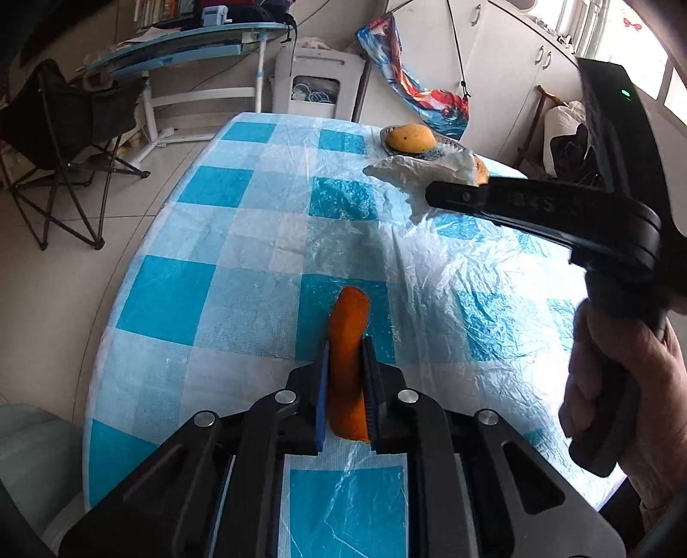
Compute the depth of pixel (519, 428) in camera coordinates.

4.7 in

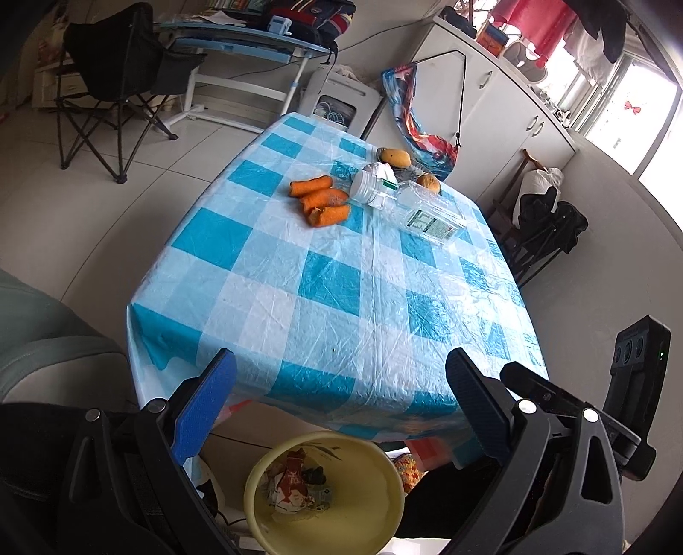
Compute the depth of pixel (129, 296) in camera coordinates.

20.3 in

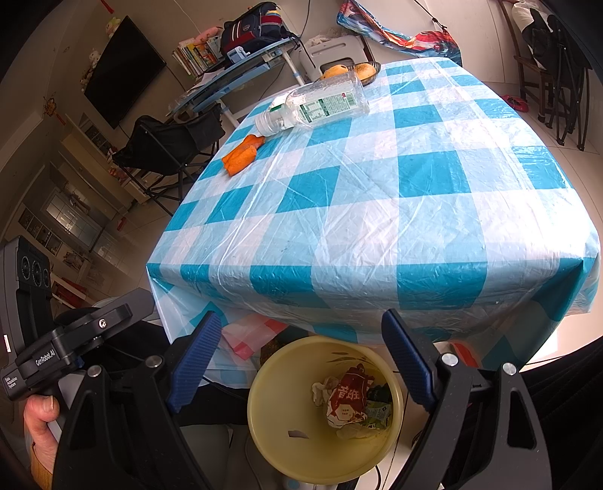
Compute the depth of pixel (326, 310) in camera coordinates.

7.4 in

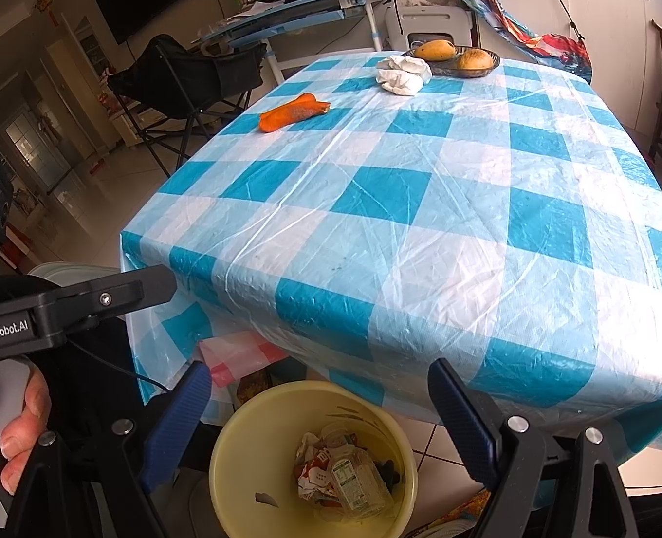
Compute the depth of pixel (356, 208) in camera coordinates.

7.3 in

